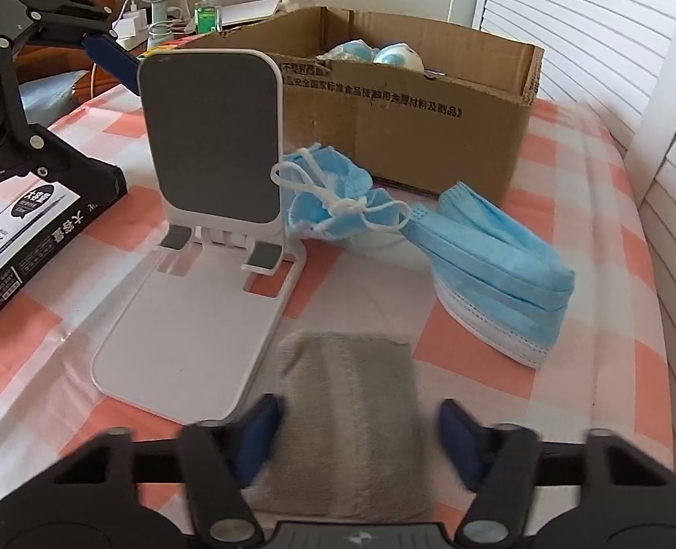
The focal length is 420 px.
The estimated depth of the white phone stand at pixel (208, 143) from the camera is 168 mm.
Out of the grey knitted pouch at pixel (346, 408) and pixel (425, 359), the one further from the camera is pixel (425, 359).
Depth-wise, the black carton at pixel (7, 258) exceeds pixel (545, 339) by 35 mm.
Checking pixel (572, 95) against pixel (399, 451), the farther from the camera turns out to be pixel (572, 95).
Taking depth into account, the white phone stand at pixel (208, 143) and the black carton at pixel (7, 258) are 149 mm apart.
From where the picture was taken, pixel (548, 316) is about 153 mm away.
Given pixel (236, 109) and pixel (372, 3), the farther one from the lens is pixel (372, 3).
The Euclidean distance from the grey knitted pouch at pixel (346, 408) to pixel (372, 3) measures 1052 mm.
